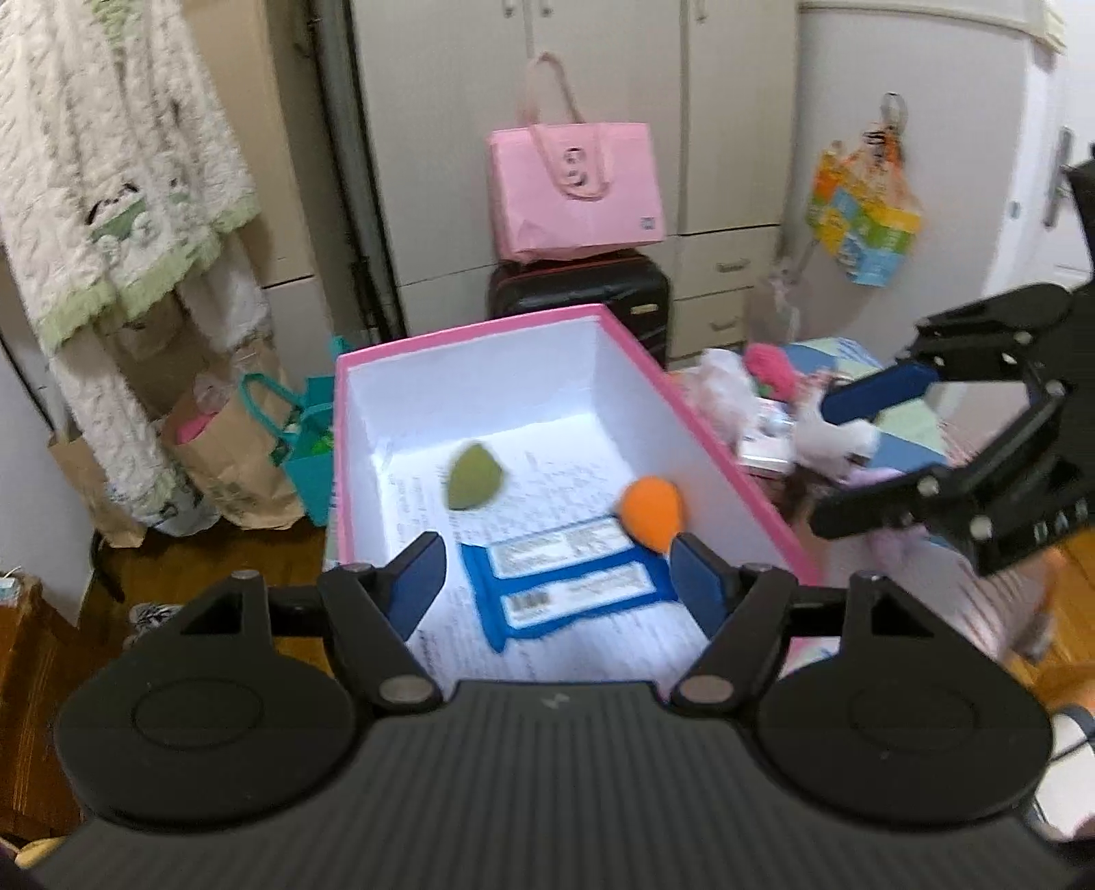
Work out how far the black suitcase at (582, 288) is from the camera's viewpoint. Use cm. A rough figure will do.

93 centimetres from the camera.

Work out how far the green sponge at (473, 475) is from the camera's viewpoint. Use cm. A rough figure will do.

39 centimetres from the camera.

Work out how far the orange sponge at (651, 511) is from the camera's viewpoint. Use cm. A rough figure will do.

31 centimetres from the camera.

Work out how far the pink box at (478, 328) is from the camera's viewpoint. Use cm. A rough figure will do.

36 centimetres from the camera.

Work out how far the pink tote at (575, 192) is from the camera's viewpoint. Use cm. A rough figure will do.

89 centimetres from the camera.

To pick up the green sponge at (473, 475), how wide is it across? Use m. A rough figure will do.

About 0.05 metres across.

